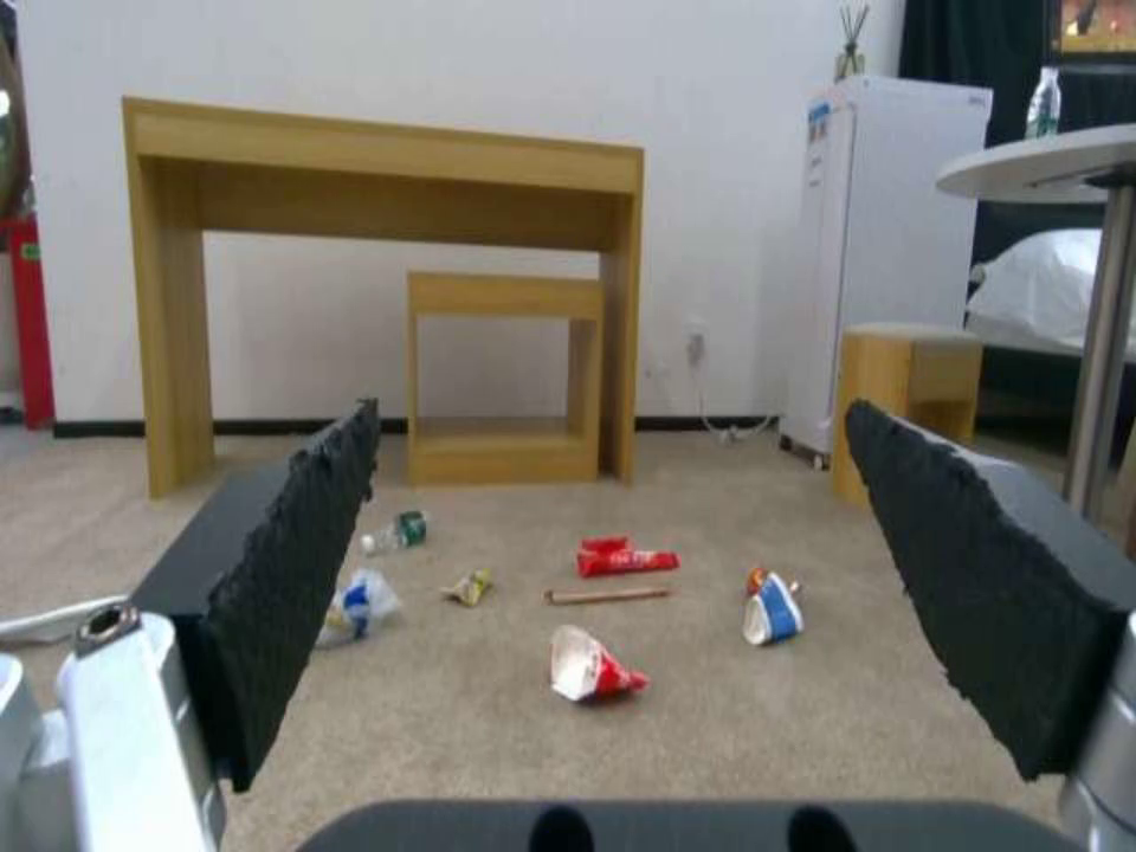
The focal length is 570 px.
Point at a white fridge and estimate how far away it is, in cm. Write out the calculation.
Pixel: (885, 238)
Edges: (796, 265), (966, 285)
Size in pixels = √((966 − 796)² + (285 − 265)²) = 171 px
Physical size ≈ 60.5 cm
Distance = focal length × physical size / size in pixels = 570 × 60.5 / 171 = 201.7 cm
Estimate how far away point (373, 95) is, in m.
2.11
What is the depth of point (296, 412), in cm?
217.6
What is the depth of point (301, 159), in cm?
151.5
